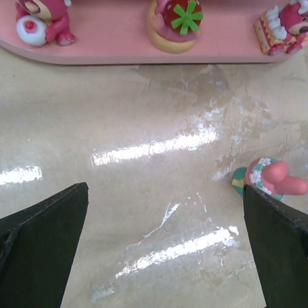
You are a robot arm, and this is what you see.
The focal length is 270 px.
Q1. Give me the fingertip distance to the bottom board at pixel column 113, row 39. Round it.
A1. I'd put it at 7 inches.

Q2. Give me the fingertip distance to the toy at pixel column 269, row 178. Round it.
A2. I'd put it at 5 inches.

